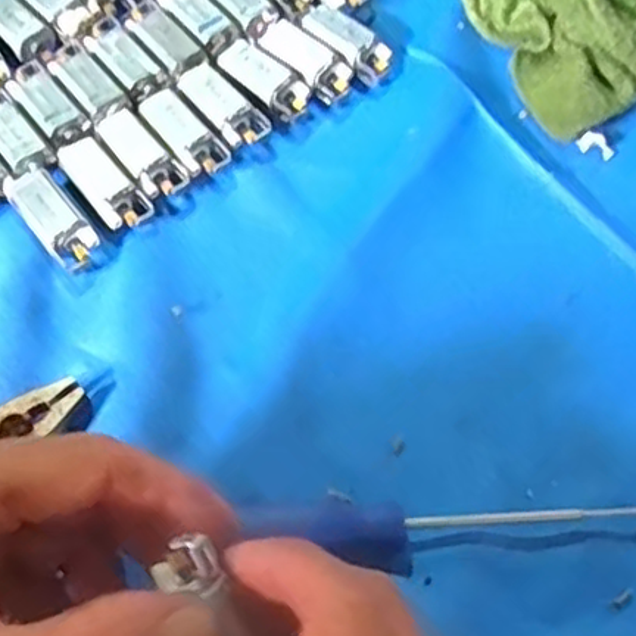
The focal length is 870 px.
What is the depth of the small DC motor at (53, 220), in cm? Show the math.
Endpoints: (20, 175), (92, 266)
Real size ≈ 4.7 cm
Apparent size = √((92 − 20)² + (266 − 175)²) = 116 px
Depth = focal length × real size ÷ apparent size = 870 × 4.7 ÷ 116 = 35.2 cm
